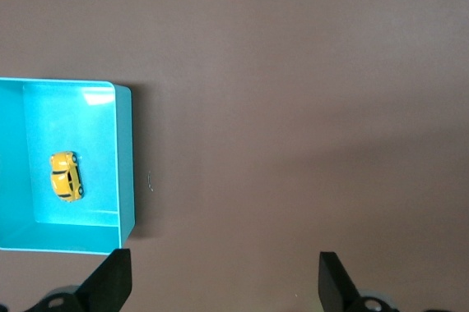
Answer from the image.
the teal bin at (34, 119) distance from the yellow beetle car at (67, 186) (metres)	0.158
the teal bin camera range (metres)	0.653
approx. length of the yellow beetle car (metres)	0.103
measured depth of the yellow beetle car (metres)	0.642
